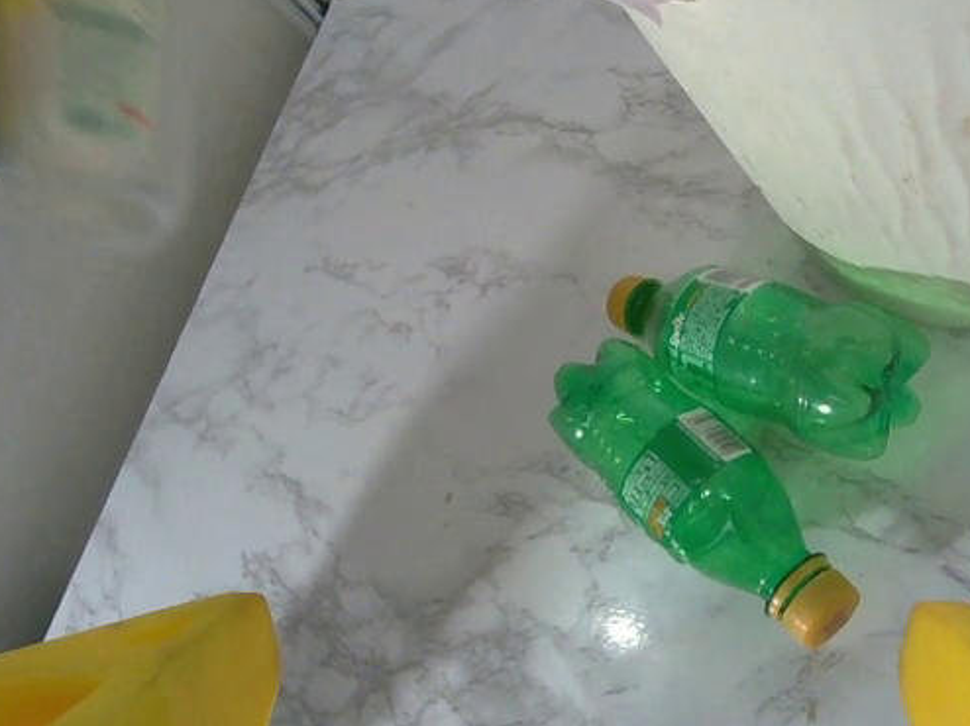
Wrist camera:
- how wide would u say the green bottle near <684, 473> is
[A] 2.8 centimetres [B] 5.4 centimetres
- B
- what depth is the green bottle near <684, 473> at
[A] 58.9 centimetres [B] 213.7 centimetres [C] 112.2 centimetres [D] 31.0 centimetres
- D
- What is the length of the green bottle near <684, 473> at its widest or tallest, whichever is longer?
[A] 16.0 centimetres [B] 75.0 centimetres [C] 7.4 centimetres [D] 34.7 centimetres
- A
